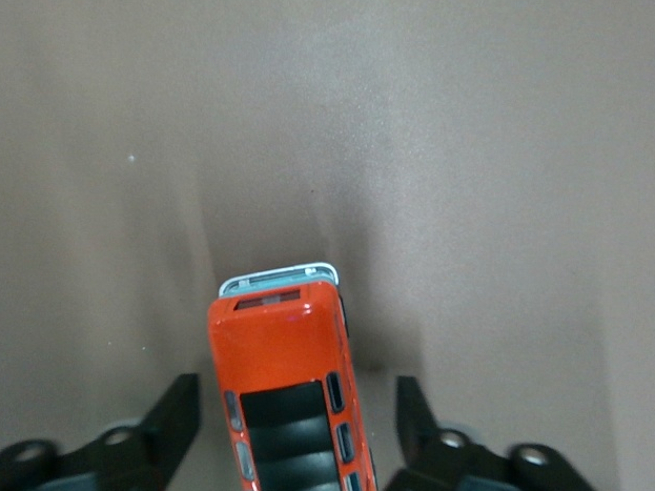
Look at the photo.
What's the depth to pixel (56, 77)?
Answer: 6.7 in
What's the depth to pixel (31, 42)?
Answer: 6.7 in
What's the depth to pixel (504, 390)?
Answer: 7.4 in
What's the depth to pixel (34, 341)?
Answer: 7.1 in
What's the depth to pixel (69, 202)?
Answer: 6.9 in
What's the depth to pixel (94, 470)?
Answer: 3.9 in
